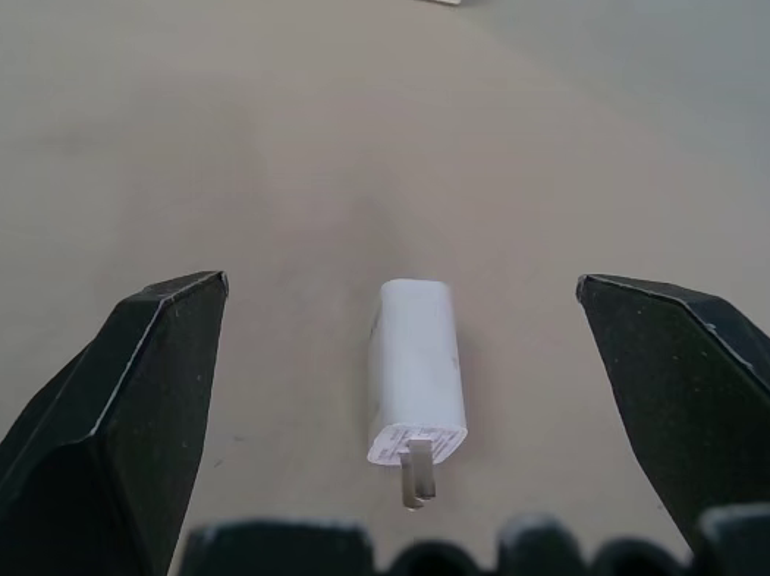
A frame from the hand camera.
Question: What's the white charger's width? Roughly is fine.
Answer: 3 cm.

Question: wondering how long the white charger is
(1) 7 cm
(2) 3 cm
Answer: 1

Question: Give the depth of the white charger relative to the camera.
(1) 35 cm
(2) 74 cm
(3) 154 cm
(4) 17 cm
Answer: 4

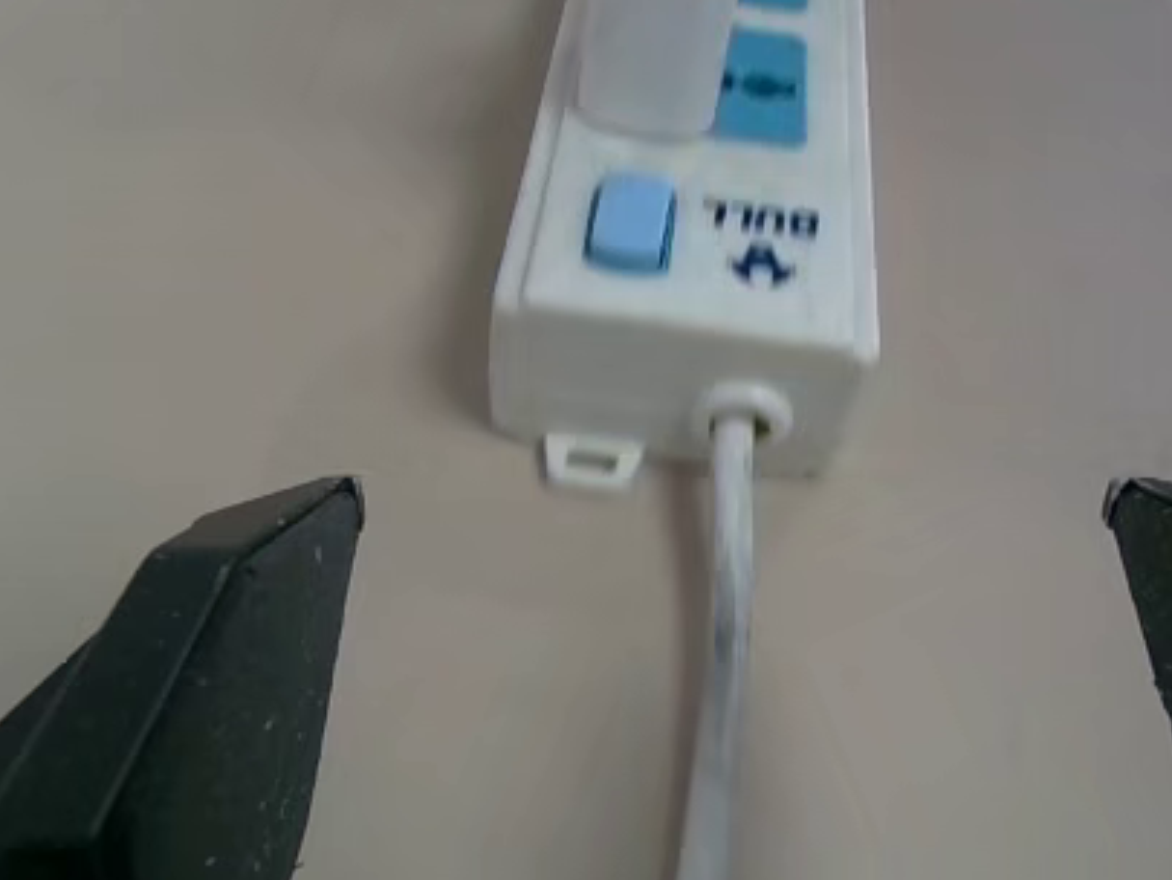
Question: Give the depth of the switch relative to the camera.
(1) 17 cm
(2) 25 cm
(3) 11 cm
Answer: 1

